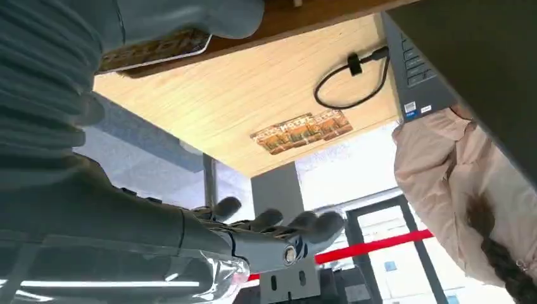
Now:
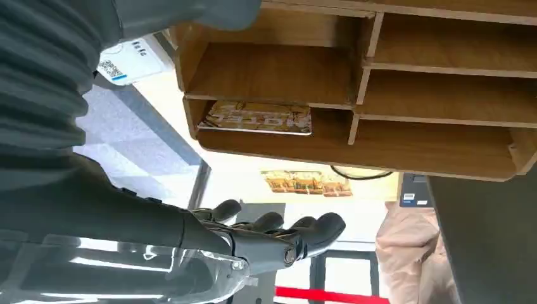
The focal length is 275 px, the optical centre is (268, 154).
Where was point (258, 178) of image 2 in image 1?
[253, 144]
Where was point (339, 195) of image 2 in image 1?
[339, 134]
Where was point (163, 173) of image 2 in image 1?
[173, 189]
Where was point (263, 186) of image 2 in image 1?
[261, 151]
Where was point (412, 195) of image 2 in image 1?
[413, 104]
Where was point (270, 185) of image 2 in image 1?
[266, 147]
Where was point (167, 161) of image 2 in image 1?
[172, 176]
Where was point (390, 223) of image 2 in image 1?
[403, 152]
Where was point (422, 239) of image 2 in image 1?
[440, 155]
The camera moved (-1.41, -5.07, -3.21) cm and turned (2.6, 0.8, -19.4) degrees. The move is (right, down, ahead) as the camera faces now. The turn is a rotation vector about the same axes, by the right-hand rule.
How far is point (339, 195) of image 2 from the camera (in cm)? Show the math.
Match in image 1: (339, 134)
Lens distortion: small
With the camera's turn undone = (339, 134) rotated by (-2.6, -0.8, 19.4) degrees = (335, 170)
Disparity in y = 170 - 195 = -25 px
Pixels from centre = 170 - 154 = 16 px
Depth = (focal length * move down - pixels from centre * move ahead) / disparity = (275 * (-5.07) - 16 * (-3.21)) / (-25) = (-1394.25 - (-51.36)) / (-25) = -1342.89 / (-25) = 53.7 cm
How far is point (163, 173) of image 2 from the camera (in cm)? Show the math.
Match in image 1: (173, 189)
Lens distortion: small
With the camera's turn undone = (173, 189) rotated by (-2.6, -0.8, 19.4) degrees = (160, 167)
Disparity in y = 167 - 173 = -6 px, too small to triangulate
Depth ≈ 223.0 cm
